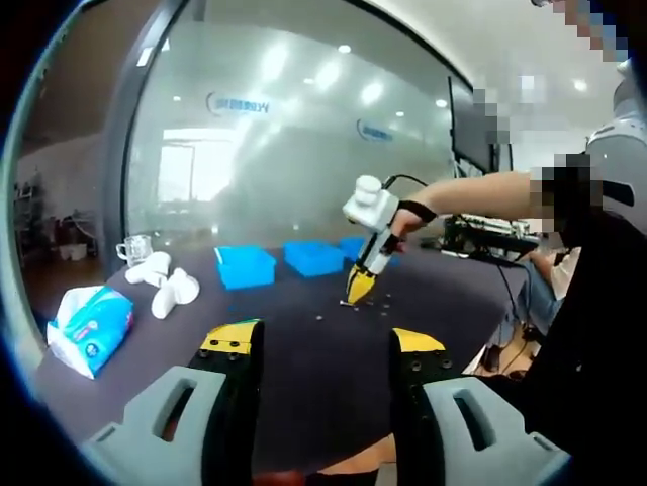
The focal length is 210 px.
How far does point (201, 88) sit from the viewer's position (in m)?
0.533

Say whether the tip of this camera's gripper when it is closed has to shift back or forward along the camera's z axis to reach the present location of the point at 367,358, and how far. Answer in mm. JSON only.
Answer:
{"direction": "forward", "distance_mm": 107}

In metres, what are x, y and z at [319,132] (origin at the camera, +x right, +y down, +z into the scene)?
(-0.039, -0.423, 0.794)

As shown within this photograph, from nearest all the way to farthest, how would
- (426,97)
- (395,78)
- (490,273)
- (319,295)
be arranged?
1. (319,295)
2. (490,273)
3. (395,78)
4. (426,97)

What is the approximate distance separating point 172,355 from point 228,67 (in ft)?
2.941

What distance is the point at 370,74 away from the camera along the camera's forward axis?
2.805ft

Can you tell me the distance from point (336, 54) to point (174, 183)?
90.1 cm

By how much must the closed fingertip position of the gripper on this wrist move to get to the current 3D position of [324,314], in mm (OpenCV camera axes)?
(-7, 79, 220)

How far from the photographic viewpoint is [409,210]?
12.85 inches

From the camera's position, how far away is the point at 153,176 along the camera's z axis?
520 mm

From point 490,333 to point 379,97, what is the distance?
108.7cm

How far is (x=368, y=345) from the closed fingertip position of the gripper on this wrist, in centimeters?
17.4

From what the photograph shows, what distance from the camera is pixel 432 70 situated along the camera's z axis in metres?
1.092

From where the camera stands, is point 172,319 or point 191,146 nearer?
point 172,319

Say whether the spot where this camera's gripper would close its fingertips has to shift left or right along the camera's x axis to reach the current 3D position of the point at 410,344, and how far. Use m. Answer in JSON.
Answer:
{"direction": "right", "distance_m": 0.039}

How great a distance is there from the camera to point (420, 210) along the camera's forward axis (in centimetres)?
32.3

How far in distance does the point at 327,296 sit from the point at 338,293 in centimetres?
3.0

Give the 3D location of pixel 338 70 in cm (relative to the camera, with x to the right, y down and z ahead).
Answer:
(4.0, -76.7, 77.1)

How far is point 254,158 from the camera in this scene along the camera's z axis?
0.693 meters

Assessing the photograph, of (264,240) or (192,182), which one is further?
(264,240)

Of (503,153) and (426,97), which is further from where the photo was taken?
(503,153)

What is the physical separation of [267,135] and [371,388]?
0.787 meters

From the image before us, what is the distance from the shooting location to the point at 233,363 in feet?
0.226

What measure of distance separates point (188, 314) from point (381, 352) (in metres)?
0.304

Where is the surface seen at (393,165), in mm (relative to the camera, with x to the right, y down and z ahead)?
(327, -363, 1017)

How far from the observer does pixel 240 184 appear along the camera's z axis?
2.253 feet

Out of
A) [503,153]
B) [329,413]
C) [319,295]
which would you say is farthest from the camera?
[503,153]
